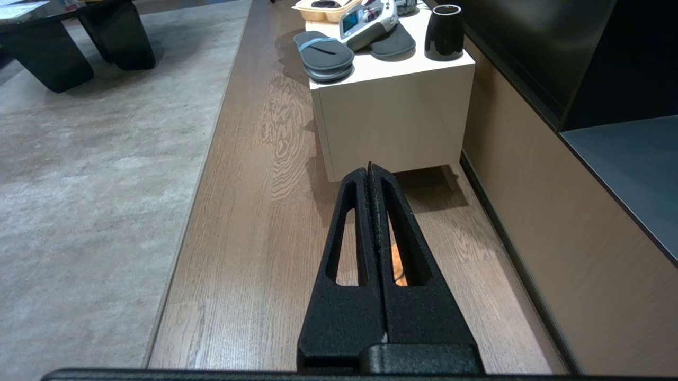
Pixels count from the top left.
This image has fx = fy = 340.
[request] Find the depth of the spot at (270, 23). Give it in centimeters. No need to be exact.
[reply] 225
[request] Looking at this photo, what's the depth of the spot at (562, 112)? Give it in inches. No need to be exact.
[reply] 24
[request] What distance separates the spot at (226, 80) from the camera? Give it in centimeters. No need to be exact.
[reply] 174
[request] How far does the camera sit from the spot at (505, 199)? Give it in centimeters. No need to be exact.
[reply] 84
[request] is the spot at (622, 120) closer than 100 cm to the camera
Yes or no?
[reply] Yes.
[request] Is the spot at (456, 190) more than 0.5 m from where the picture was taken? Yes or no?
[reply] Yes.
